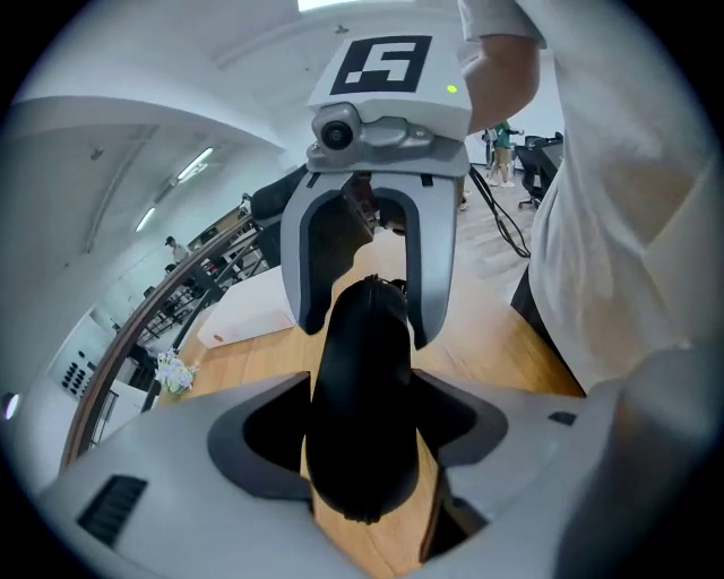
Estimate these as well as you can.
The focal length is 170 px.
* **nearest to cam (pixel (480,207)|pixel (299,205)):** pixel (299,205)
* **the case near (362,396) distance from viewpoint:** 0.09 metres
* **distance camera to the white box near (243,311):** 0.37 metres
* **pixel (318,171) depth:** 0.10 metres
